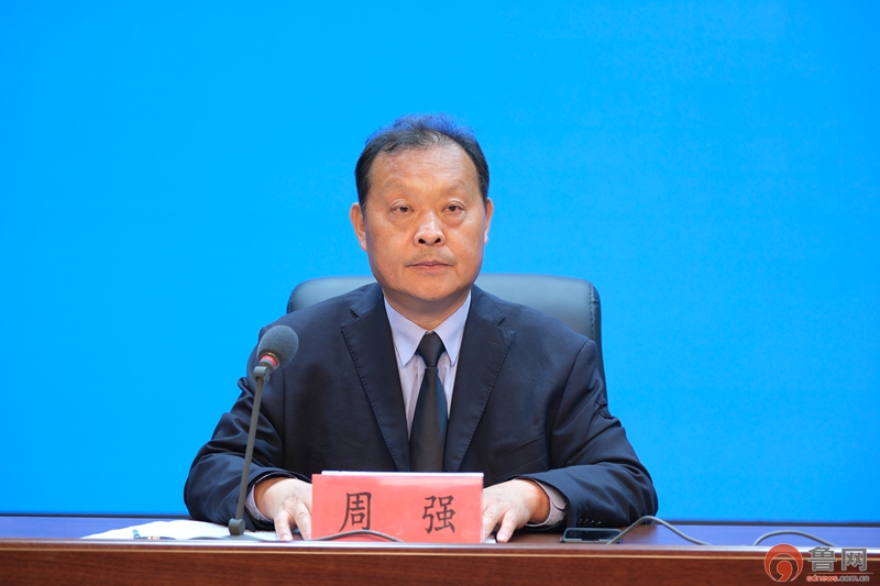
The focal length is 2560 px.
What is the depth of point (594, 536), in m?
3.105
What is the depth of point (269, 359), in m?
3.007
